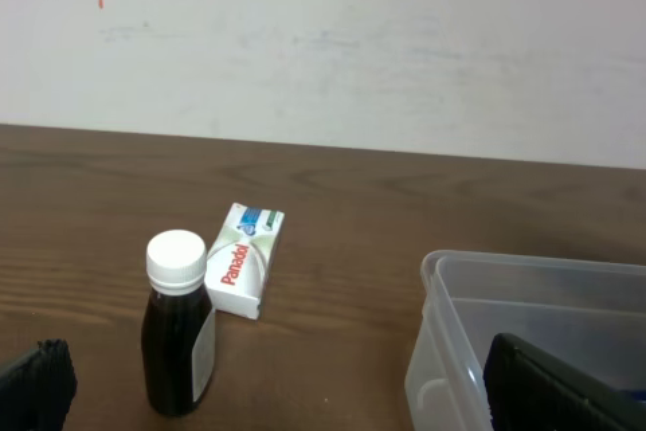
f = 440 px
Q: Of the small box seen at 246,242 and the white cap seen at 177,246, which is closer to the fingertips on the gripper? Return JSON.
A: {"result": "white cap"}
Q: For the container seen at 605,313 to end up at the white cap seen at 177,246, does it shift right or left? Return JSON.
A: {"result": "left"}
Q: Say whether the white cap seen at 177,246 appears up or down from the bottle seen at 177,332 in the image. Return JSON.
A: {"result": "up"}
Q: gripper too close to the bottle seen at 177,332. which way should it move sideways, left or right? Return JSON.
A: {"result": "right"}
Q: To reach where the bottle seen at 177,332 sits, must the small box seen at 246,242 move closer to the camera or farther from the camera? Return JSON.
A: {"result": "closer"}
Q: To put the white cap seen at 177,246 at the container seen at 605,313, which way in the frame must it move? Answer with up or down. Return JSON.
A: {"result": "down"}
